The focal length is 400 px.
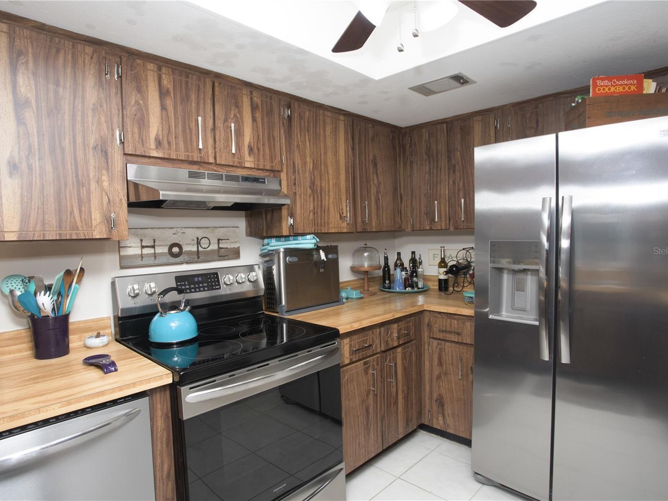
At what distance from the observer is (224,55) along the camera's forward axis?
71.3 inches

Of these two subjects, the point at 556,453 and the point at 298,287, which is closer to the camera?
the point at 556,453

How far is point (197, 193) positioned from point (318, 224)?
35.4 inches

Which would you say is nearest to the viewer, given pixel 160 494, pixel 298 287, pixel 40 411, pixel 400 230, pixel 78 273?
pixel 40 411

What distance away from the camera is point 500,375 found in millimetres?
2072

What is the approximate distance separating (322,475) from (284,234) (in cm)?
126

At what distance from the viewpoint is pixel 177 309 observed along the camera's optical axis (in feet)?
5.91

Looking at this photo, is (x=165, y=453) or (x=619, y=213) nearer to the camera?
(x=165, y=453)

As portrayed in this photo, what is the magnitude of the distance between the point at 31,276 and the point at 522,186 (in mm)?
2250

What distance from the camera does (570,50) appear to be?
6.27 ft

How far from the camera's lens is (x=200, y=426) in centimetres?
143

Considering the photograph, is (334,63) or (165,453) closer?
(165,453)

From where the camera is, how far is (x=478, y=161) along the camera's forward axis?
210 cm

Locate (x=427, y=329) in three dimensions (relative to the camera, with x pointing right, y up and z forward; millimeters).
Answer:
(594, -509, 2591)

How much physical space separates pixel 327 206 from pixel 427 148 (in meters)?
1.02

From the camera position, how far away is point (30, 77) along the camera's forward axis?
1426 millimetres

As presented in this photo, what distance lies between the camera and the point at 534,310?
198cm

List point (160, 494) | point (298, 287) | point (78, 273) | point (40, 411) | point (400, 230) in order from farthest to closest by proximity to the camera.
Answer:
point (400, 230)
point (298, 287)
point (78, 273)
point (160, 494)
point (40, 411)

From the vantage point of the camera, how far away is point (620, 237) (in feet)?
5.59

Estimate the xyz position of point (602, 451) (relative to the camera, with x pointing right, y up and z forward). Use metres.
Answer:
(1.17, -0.87, 1.79)

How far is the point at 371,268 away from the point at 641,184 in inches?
70.8

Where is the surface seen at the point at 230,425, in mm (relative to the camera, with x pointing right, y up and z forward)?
(-400, -674, 1527)

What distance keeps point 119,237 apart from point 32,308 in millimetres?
415
